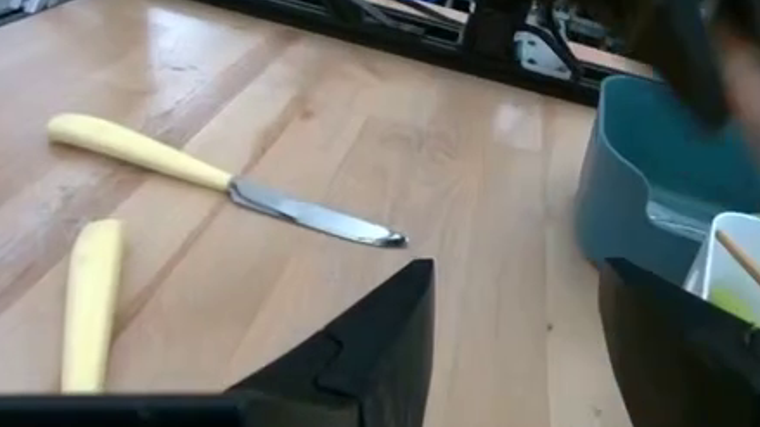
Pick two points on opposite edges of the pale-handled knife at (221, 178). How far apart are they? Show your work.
True size: about 21.3 cm
Endpoints: (50, 120), (405, 242)
Size in pixels = sqrt((405 - 50)^2 + (242 - 120)^2) = 375 px
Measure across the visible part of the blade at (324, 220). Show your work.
True size: about 10.4 cm
Endpoints: (231, 188), (403, 247)
Size in pixels = sqrt((403 - 231)^2 + (247 - 188)^2) = 182 px
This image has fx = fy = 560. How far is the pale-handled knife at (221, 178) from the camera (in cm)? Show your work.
Distance from the camera = focal length * true size / size in pixels = 560 * 21.3 / 375 = 31.8 cm
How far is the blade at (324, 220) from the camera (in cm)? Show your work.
Distance from the camera = focal length * true size / size in pixels = 560 * 10.4 / 182 = 32.0 cm
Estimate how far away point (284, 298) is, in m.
0.27
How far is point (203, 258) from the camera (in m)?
0.28
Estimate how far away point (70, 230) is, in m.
0.27
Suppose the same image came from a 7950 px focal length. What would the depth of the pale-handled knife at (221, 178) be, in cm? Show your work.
Distance from the camera = focal length * true size / size in pixels = 7950 * 21.3 / 375 = 451.6 cm
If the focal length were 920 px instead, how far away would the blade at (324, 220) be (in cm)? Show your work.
Distance from the camera = focal length * true size / size in pixels = 920 * 10.4 / 182 = 52.6 cm
